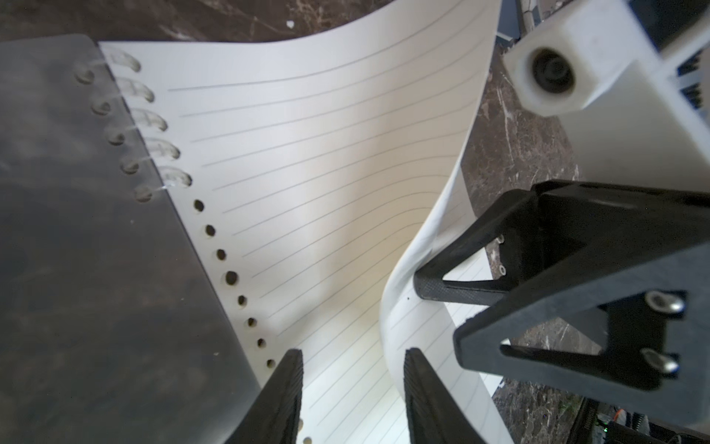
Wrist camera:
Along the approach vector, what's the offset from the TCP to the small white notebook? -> The fingertips would draw level with the small white notebook after a forward move of 0.069 m.
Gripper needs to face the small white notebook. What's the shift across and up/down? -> The alignment correction needed for the small white notebook in the gripper frame is 0.019 m left and 0.068 m up.
